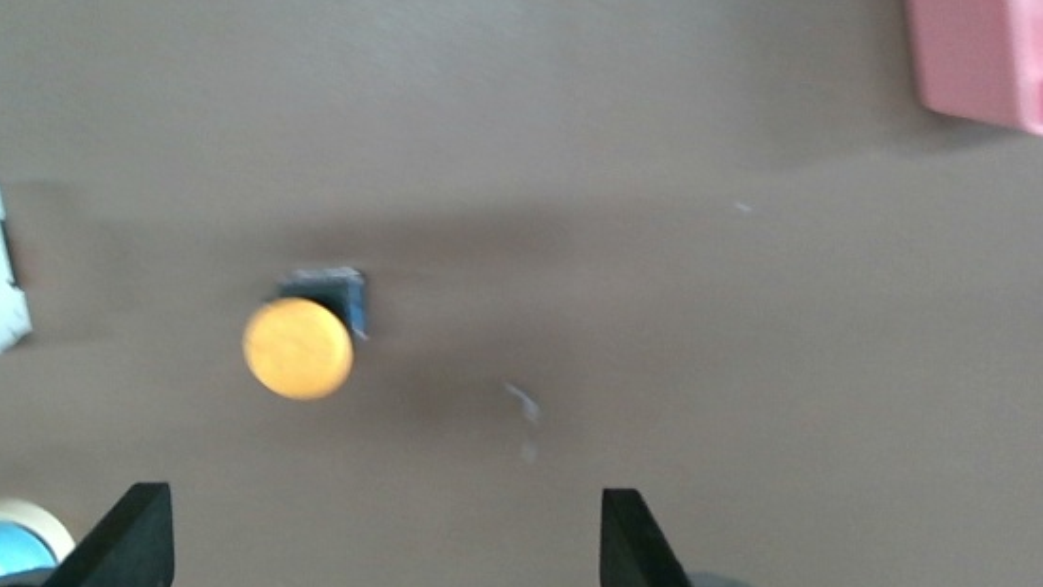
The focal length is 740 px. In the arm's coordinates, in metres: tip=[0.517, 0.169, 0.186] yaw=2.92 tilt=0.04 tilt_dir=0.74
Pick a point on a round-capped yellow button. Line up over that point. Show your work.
Round-capped yellow button: at (298, 347)
Spot straight below the gripper: (424, 306)
Error right in the picture ≈ -0.046 m
Error up in the picture ≈ 0.003 m
Picture right, in the arm's axes = (cos(yaw), sin(yaw)) = (cos(2.92), sin(2.92)) = (-0.976, 0.220)
Picture up, in the arm's axes = (-sin(yaw), cos(yaw)) = (-0.220, -0.976)
Move = error right × picture right + error up × picture up = -0.046 × (-0.976, 0.220) + 0.003 × (-0.220, -0.976) = (0.044, -0.013) m
Target = tip + move = (0.517, 0.169) + (0.044, -0.013) = (0.561, 0.156) m
Length of the move = √(0.044² + (-0.013)²) = 0.046 m
Lined up to begin with (within 0.02 m)? 0.046 ≥ 0.02, so no
